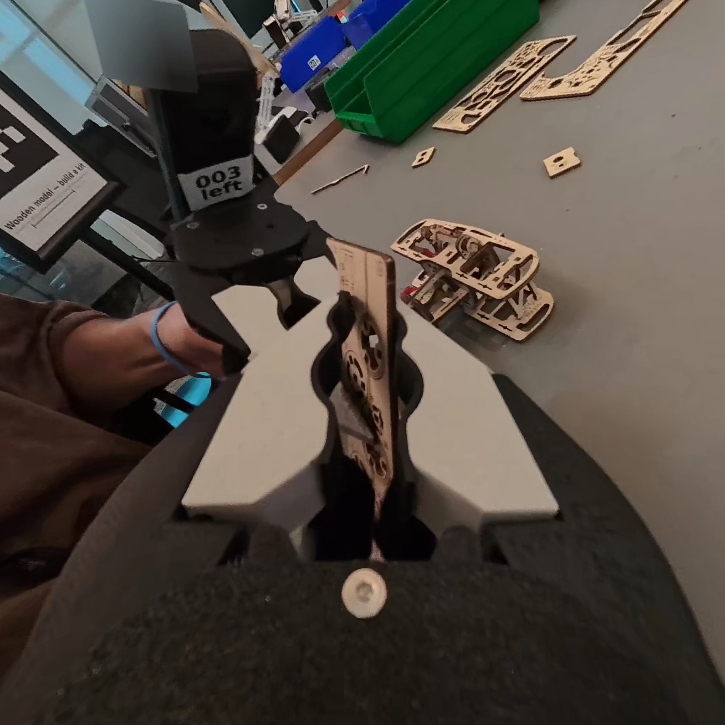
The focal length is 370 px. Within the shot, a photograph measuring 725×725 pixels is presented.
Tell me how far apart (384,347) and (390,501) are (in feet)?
0.26

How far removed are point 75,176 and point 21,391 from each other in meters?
0.48

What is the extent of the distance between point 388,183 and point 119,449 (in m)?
0.43

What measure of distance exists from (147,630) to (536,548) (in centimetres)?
5.6

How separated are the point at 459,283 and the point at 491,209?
139 millimetres

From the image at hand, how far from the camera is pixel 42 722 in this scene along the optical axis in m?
0.04

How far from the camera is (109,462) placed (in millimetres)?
302

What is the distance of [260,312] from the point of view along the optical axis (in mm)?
174

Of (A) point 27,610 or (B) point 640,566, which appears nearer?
(B) point 640,566

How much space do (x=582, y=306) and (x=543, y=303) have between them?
0.075 ft

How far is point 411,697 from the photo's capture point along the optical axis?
1.71 inches

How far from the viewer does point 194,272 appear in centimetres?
18.7

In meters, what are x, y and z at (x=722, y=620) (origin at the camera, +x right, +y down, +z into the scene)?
(0.127, 0.090, 0.132)

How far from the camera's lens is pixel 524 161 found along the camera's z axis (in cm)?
33.6

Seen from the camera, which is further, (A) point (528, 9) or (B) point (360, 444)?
(A) point (528, 9)

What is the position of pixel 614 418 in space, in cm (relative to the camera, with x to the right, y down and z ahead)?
(12.7, 2.7, 18.3)

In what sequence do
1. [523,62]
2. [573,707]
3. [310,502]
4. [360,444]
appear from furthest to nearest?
[523,62]
[360,444]
[310,502]
[573,707]

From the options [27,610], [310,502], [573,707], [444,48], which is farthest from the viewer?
[444,48]

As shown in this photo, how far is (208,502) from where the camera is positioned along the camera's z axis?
67 mm

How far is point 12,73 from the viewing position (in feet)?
12.23

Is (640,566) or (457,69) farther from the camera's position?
(457,69)

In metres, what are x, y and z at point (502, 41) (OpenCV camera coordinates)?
(0.204, -0.464, 0.492)

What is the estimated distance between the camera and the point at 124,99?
5.050 feet
